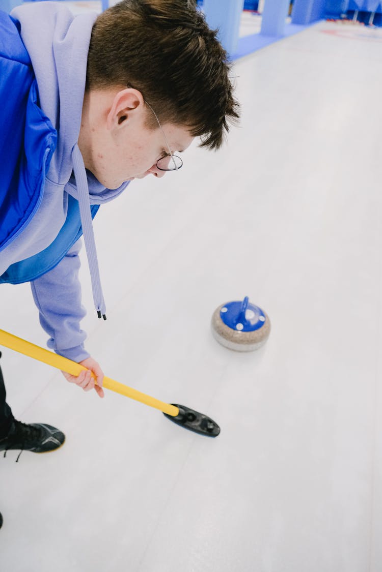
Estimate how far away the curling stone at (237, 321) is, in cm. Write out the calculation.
Opposite edges: (211, 324), (270, 324)
True size ≈ 21.7 cm
Size in the image = 270 − 211 = 59 px
Focal length ≈ 380 px
Distance = focal length × true size / size in the image = 380 × 21.7 / 59 = 139.8 cm
